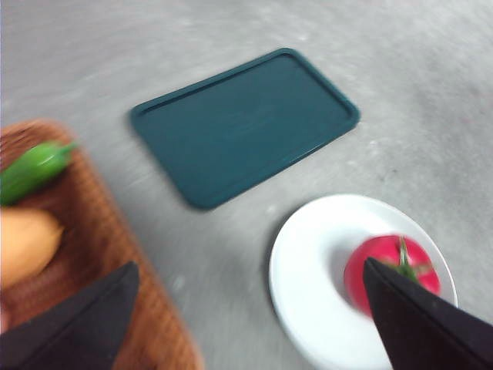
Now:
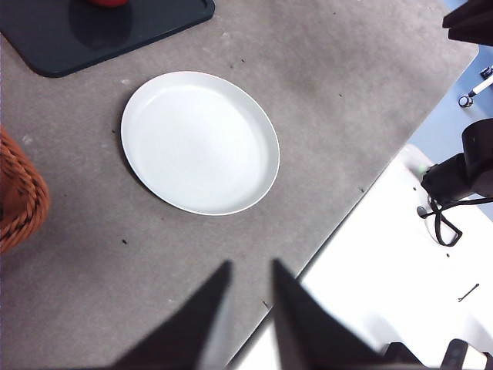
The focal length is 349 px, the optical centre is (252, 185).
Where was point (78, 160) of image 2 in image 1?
[226, 306]
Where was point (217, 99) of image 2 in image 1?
[369, 223]
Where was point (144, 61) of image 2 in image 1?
[289, 184]
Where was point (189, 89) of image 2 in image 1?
[337, 213]
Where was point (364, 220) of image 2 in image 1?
out of view
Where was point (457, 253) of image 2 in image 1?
out of view
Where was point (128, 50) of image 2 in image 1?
[274, 174]
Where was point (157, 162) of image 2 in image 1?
[306, 307]
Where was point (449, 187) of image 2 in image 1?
out of view
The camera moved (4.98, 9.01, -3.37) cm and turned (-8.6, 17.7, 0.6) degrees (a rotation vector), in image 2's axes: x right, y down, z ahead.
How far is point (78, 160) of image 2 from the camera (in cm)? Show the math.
In image 1: (226, 306)
Lens distortion: small
With the camera's turn undone = (226, 306) rotated by (8.6, -17.7, -0.6) degrees = (116, 257)
Shift in y = 257 - 160 = 97 px
Pixels from centre = 257 - 185 = 72 px
Depth = (focal length · move down - pixels from centre · move ahead) / shift = (349 · 9.01 - 72 · (-3.37)) / 97 = (3144.49 - (-242.64)) / 97 = 3387.13 / 97 = 34.9 cm
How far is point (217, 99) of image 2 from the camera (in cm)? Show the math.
In image 1: (369, 223)
Lens distortion: small
With the camera's turn undone = (369, 223) rotated by (8.6, -17.7, -0.6) degrees = (257, 169)
Shift in y = 169 - 99 = 70 px
Pixels from centre = 169 - 185 = -16 px
Depth = (focal length · move down - pixels from centre · move ahead) / shift = (349 · 9.01 - (-16) · (-3.37)) / 70 = (3144.49 - 53.92) / 70 = 3090.57 / 70 = 44.2 cm
